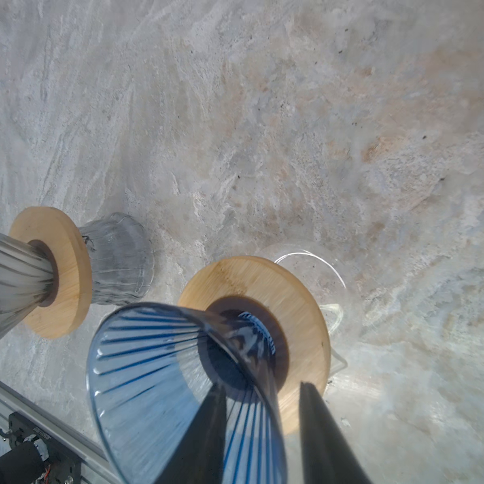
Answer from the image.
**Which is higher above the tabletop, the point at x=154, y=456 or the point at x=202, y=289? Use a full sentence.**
Of the point at x=154, y=456 and the point at x=202, y=289, the point at x=154, y=456 is higher.

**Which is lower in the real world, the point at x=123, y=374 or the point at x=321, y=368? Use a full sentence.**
The one that's lower is the point at x=321, y=368.

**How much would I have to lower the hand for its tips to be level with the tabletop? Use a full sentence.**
The fingertips are 17.4 centimetres off the tabletop.

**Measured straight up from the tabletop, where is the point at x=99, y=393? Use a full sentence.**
Relative to the tabletop, the height of the point at x=99, y=393 is 17.7 centimetres.

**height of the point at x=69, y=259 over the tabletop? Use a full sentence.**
The point at x=69, y=259 is 10.7 centimetres above the tabletop.

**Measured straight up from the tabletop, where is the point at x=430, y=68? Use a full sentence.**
Relative to the tabletop, the height of the point at x=430, y=68 is 0.0 centimetres.

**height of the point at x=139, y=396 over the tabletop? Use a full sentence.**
The point at x=139, y=396 is 16.2 centimetres above the tabletop.

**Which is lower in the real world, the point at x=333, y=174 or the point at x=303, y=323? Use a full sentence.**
Of the point at x=333, y=174 and the point at x=303, y=323, the point at x=333, y=174 is lower.

